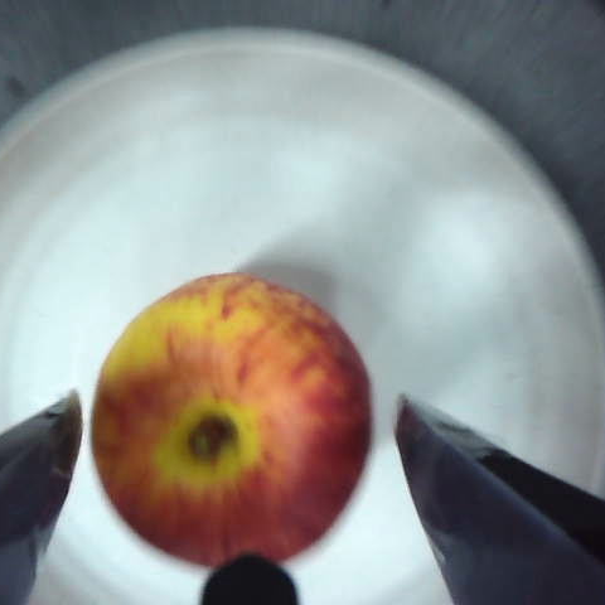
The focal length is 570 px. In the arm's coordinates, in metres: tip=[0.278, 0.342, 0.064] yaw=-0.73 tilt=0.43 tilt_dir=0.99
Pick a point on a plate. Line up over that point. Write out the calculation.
Plate: at (333, 188)
Going straight down, the gripper lands at: (240, 410)
Offset right in the picture ≈ 0.025 m
Offset up in the picture ≈ 0.063 m
Picture right, in the arm's axes = (cos(yaw), sin(yaw)) = (cos(-0.73), sin(-0.73)) = (0.745, -0.667)
Picture up, in the arm's axes = (-sin(yaw), cos(yaw)) = (0.667, 0.745)
Move = offset right × picture right + offset up × picture up = 0.025 × (0.745, -0.667) + 0.063 × (0.667, 0.745) = (0.061, 0.030) m
Goal = tip + move = (0.278, 0.342) + (0.061, 0.030) = (0.339, 0.372) m
Distance to move = √(0.061² + 0.030²) = 0.068 m
Lined up to begin with (within 0.02 m)? 0.068 ≥ 0.02, so no
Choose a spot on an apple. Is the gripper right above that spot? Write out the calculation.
Apple: at (231, 421)
Going straight down, the gripper lands at: (240, 410)
Offset right in the picture ≈ -0.001 m
Offset up in the picture ≈ -0.001 m
Picture right, in the arm's axes = (cos(yaw), sin(yaw)) = (cos(-0.73), sin(-0.73)) = (0.745, -0.667)
Picture up, in the arm's axes = (-sin(yaw), cos(yaw)) = (0.667, 0.745)
Move = offset right × picture right + offset up × picture up = -0.001 × (0.745, -0.667) + (-0.001) × (0.667, 0.745) = (-0.001, 0.000) m
Goal = tip + move = (0.278, 0.342) + (-0.001, 0.000) = (0.277, 0.342) m
Distance to move = √((-0.001)² + 0.000²) = 0.001 m
Lined up (within 0.02 m)? 0.001 < 0.02, so yes
